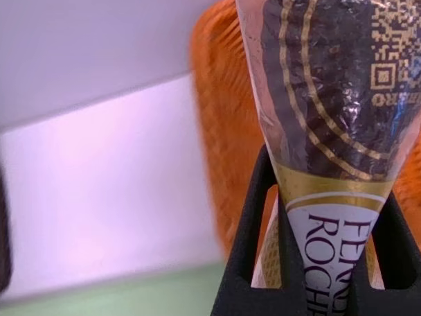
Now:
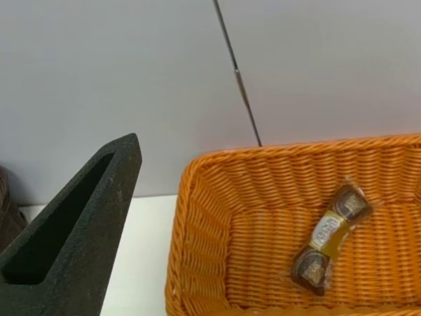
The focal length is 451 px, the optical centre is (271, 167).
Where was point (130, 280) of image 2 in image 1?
[155, 209]
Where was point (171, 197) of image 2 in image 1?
[177, 82]
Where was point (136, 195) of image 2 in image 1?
[127, 88]
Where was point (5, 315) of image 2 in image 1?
on the gripper
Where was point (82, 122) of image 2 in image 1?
out of view
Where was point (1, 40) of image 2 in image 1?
out of view
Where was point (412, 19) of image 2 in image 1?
out of view
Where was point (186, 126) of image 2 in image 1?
out of view
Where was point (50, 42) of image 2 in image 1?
out of view
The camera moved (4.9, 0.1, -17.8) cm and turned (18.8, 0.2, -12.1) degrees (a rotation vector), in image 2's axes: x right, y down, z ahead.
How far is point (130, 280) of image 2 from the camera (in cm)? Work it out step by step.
Same point in image 1: (155, 209)
Lens distortion: small
Corrected for the turn = (155, 209) rotated by (-18.8, -0.2, 12.1) degrees = (121, 339)
Shift in y = 339 − 280 = 59 px
Pixels from centre = 339 − 167 = 172 px
Depth = (focal length × move down − pixels from centre × move ahead) ÷ shift = (451 × 0.1 − 172 × (-17.8)) ÷ 59 = (45.1 − (-3061.6)) ÷ 59 = 3106.7 ÷ 59 = 52.7 cm
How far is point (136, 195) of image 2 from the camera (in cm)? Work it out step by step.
Same point in image 1: (127, 88)
Lens distortion: small
Corrected for the turn = (127, 88) rotated by (-18.8, -0.2, 12.1) degrees = (131, 208)
Shift in y = 208 − 195 = 13 px
Pixels from centre = 208 − 167 = 41 px
Depth = (focal length × move down − pixels from centre × move ahead) ÷ shift = (451 × 0.1 − 41 × (-17.8)) ÷ 13 = (45.1 − (-729.8)) ÷ 13 = 774.9 ÷ 13 = 59.6 cm
